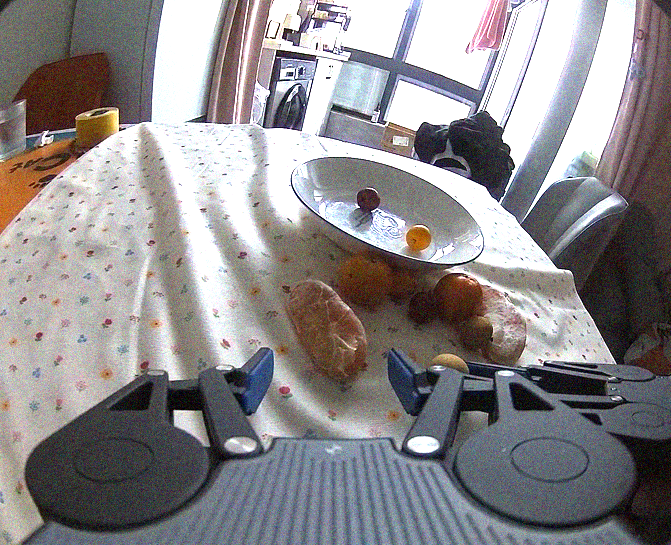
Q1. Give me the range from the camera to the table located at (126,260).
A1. Approximately 20.5 cm

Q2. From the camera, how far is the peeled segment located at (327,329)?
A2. Approximately 18.9 cm

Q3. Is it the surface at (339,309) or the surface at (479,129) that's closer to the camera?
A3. The surface at (339,309)

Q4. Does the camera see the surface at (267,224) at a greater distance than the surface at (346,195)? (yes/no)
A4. No

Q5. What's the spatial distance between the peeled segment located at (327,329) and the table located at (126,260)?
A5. Approximately 16.4 cm

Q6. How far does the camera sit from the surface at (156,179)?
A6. Approximately 29.2 cm

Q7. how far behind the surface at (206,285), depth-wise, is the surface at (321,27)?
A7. Approximately 184.9 cm

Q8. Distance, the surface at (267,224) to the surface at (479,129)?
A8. Approximately 121.9 cm

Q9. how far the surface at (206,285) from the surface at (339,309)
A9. Approximately 9.2 cm

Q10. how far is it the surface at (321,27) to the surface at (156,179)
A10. Approximately 272.0 cm

